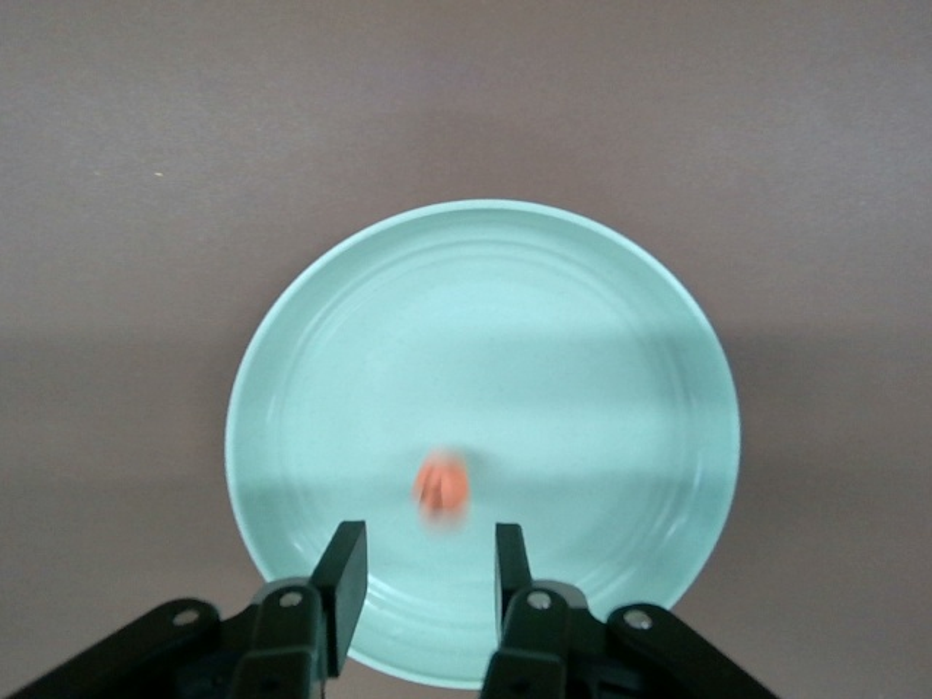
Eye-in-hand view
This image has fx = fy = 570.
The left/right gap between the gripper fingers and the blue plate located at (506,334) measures 0.026 m to the right.
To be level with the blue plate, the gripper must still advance 0.071 m.
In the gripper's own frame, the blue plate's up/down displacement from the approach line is 0.059 m up.
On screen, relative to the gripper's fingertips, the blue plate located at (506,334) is higher.
